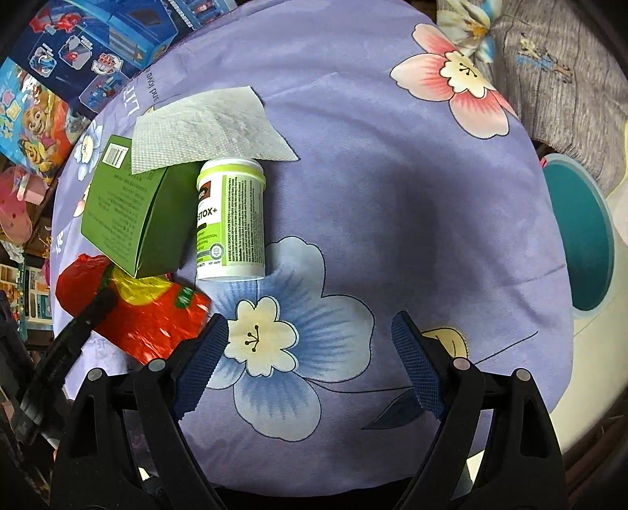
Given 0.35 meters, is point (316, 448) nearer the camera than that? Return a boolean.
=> true
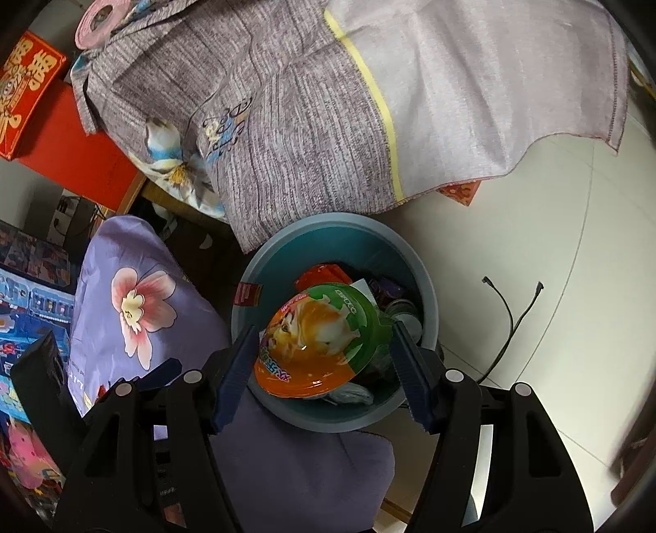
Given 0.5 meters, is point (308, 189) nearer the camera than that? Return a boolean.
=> true
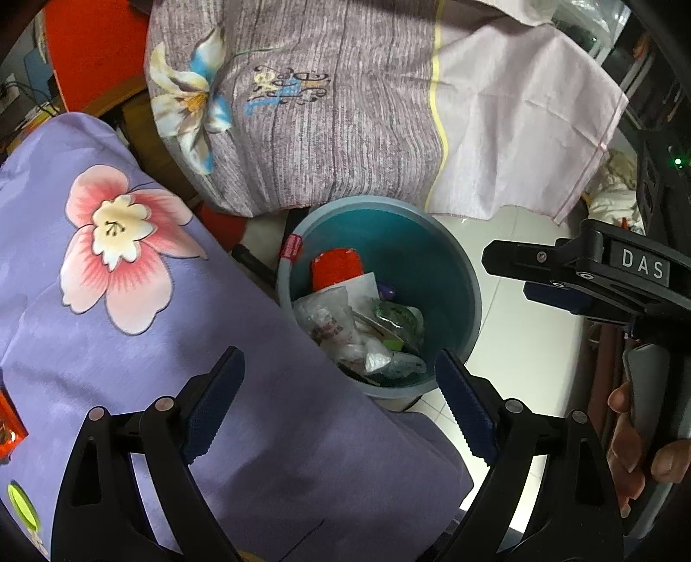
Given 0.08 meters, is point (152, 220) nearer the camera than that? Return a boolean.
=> false
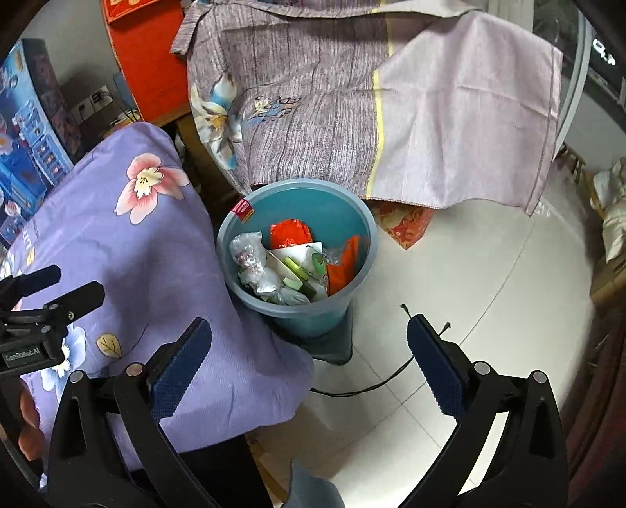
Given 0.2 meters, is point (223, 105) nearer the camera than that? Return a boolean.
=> false
